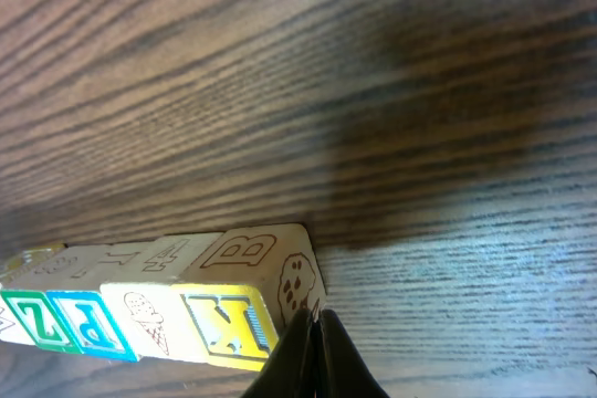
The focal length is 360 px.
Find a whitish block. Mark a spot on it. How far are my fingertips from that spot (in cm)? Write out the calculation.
Where the fingertips would meet: pixel (312, 329), depth: about 9.5 cm
Whitish block: pixel (147, 309), depth: about 10.5 cm
Ahead = object depth - fingertip depth = 10.5 - 9.5 = 1.0 cm
Right of the fingertips: about -4.9 cm
Down from the fingertips: about -0.2 cm
Straight-line distance = sqrt(ahead^2 + right^2 + down^2) = sqrt(1.0^2 + (-4.9)^2 + (-0.2)^2) = 5.0 cm
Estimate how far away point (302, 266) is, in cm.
10.6
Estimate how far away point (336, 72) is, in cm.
8.9
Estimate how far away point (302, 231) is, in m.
0.11
